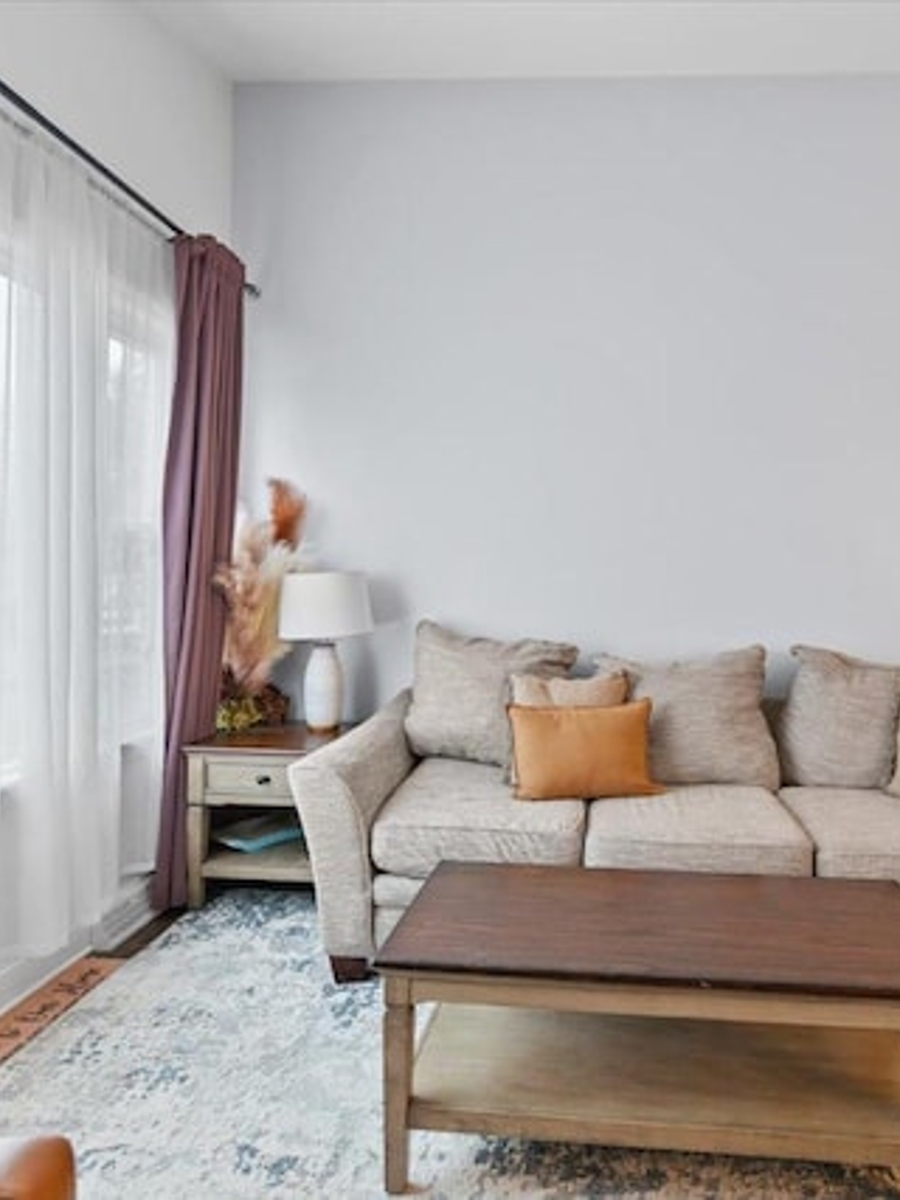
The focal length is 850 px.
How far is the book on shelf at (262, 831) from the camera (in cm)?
312.7
